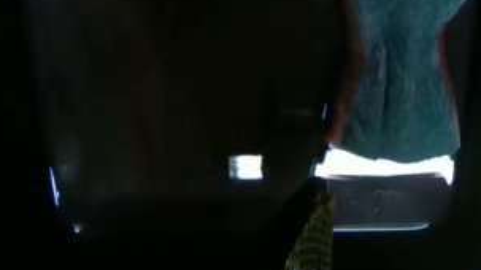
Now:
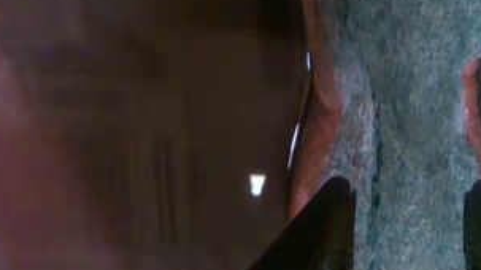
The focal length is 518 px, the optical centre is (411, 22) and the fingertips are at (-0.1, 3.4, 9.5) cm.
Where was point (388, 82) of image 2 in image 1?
[394, 36]
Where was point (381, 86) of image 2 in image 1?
[390, 38]
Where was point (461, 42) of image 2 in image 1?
[435, 12]
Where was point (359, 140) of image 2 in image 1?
[376, 70]
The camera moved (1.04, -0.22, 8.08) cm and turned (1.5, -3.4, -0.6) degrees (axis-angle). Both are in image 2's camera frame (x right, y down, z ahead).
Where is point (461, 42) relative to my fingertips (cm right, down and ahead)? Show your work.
Match in image 1: (435, 12)
Lens distortion: small, but the parallax is too slight for a reliable depth
Estimated depth ≈ 10.0 cm
Right of the camera = (x − centre x) × depth ÷ focal length = (461 − 411) × 10.0 ÷ 518 = 1.0 cm
Down from the camera = (y − centre y) × depth ÷ focal length = (42 − 22) × 10.0 ÷ 518 = 0.4 cm
Offset = (right, down, depth) − fingertips = (1.0, 0.4, 10.0) − (-0.1, 3.4, 9.5) = (1.1, -3.0, 0.5) cm
Between the fingers? no
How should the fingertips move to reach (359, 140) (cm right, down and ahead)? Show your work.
Match in image 1: (376, 70)
Lens distortion: small
With the camera's turn undone = (376, 70) rotated by (-1.5, 3.4, 0.6) degrees = (406, 83)
Shift in y = 83 − 140 = -57 px
Pixels from centre = 83 − 22 = 61 px
Depth = (focal length × move down − pixels from centre × move ahead) ÷ shift = (518 × (-0.22) − 61 × 8.08) ÷ (-57) = (-113.96 − 492.88) ÷ (-57) = -606.84 ÷ (-57) = 10.6 cm
Right of the camera = (x − centre x) × depth ÷ focal length = (359 − 411) × 10.6 ÷ 518 = -1.1 cm
Down from the camera = (y − centre y) × depth ÷ focal length = (140 − 22) × 10.6 ÷ 518 = 2.4 cm
Offset = (right, down, depth) − fingertips = (-1.1, 2.4, 10.6) − (-0.1, 3.4, 9.5) = (-1.0, -1.0, 1.1) cm
Between the fingers? maybe
